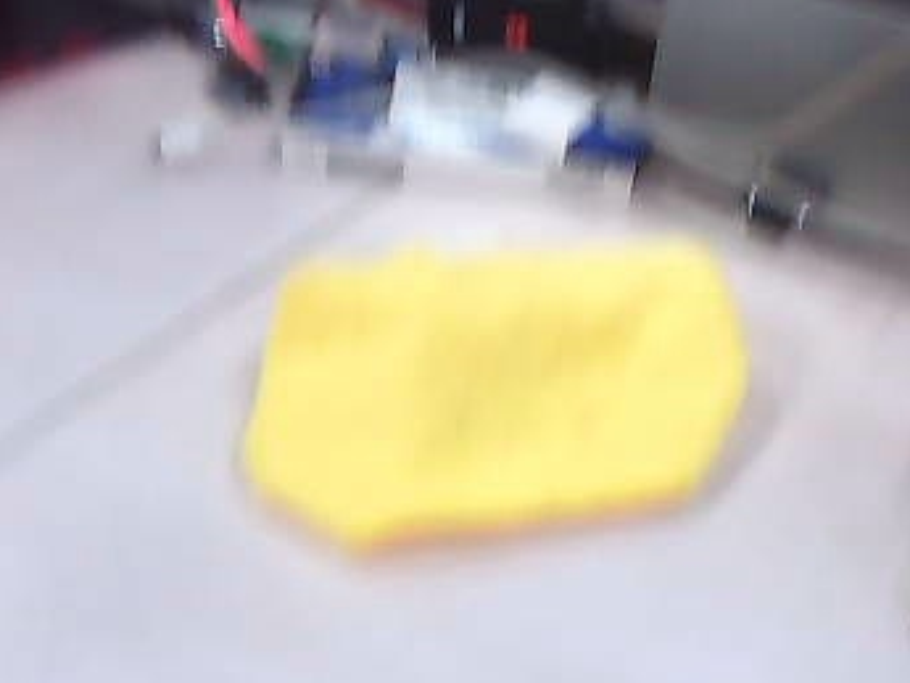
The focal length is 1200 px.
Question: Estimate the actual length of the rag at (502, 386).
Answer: I make the rag at (502, 386) about 205mm.

